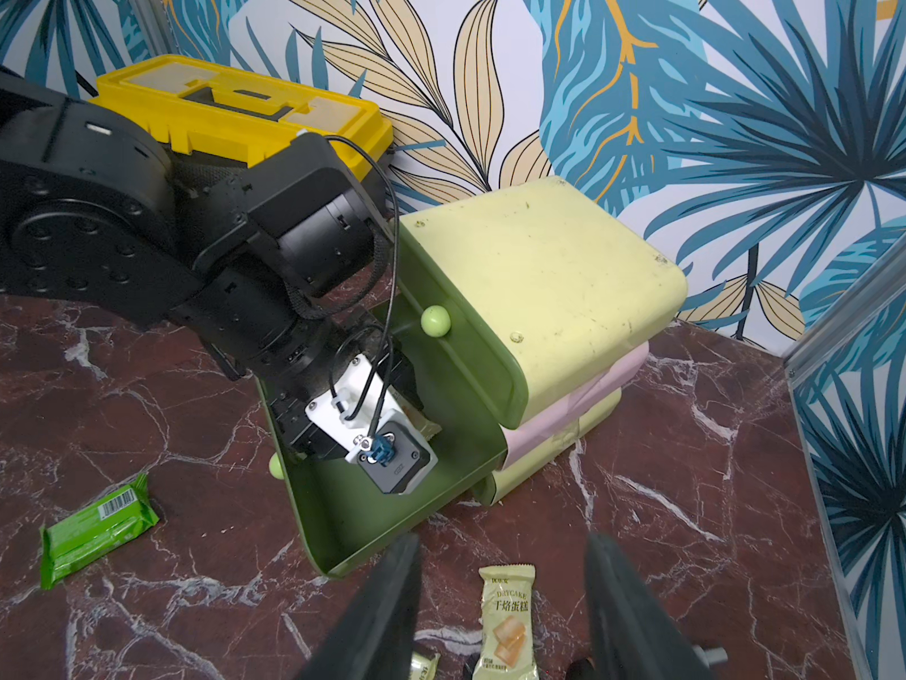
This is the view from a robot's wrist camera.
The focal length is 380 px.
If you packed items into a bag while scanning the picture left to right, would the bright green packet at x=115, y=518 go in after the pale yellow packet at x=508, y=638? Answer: no
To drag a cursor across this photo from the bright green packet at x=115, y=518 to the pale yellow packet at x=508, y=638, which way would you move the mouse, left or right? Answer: right
